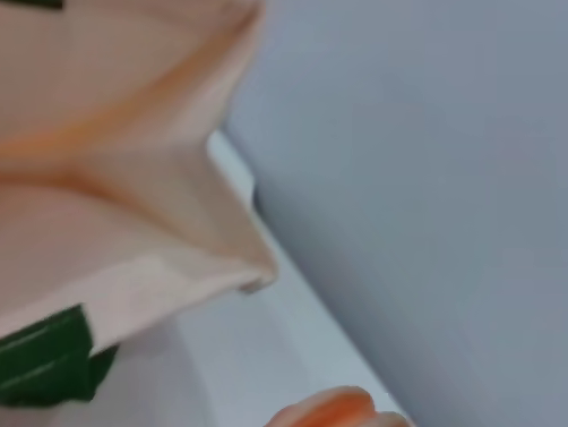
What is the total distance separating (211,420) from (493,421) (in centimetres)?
18.4

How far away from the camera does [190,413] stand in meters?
0.37

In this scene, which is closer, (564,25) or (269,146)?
(564,25)

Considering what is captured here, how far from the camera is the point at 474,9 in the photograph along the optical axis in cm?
40.7

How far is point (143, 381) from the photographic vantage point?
380 mm

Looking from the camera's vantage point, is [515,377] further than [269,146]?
No

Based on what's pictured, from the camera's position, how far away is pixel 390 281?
0.50 metres

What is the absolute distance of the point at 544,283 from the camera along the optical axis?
392mm

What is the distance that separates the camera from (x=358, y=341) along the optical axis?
0.53 metres

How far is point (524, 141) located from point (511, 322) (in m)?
0.11

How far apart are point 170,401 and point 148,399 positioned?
0.039ft

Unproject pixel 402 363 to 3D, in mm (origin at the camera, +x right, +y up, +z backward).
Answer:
(86, -108, -495)

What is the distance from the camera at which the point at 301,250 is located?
0.59m

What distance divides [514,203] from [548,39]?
0.303 feet

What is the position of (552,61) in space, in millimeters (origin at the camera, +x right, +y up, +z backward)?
(143, 81, -370)

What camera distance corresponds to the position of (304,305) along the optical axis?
0.48m

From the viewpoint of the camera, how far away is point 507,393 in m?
0.42

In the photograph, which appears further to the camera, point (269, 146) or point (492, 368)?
point (269, 146)

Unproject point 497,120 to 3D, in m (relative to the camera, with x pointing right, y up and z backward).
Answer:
(0.125, 0.054, -0.403)

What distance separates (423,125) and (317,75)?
0.12 metres

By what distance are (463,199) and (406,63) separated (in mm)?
99
